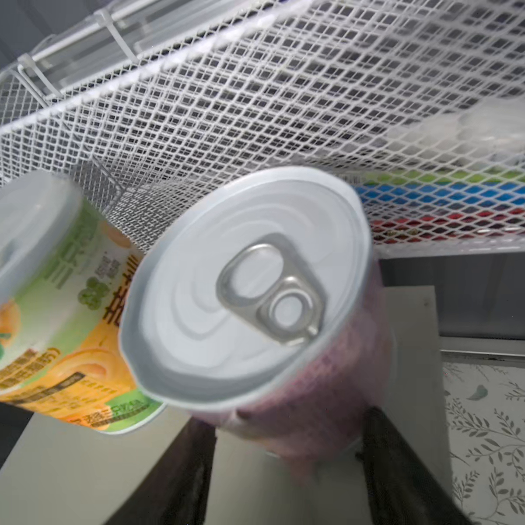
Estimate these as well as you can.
Question: I want to point straight at the can @ (5, 299). In my camera view, up or down? Reply in plain English.
Answer: Up, in the image.

Question: After a 0.02 metres push forward along its pointing axis, is the end effector still shy of the can @ (5, 299)?
Answer: no

Question: Which way to the can @ (5, 299) from the tool tip, left or right? Reply in plain English.
Answer: Looks like left.

